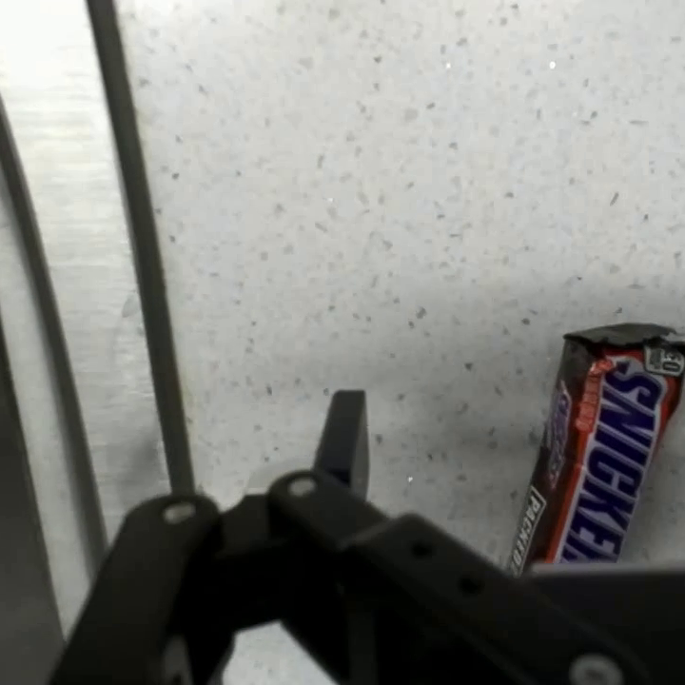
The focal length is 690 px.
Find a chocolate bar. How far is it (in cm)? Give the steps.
Location: (602, 448)
Edges: (542, 437), (650, 464)
Span in the image = sqrt((650 - 542)**2 + (464 - 437)**2) = 111 px
Real span ~ 3.2 cm
Distance from the camera = focal length * real span / span in the image = 690 * 3.2 / 111 = 19.9 cm
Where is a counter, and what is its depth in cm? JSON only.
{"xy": [474, 190], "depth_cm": 19.7}
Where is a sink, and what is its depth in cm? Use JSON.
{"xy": [79, 238], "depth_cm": 19.4}
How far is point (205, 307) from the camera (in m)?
0.202
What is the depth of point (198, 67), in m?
0.187
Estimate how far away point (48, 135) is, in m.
0.187
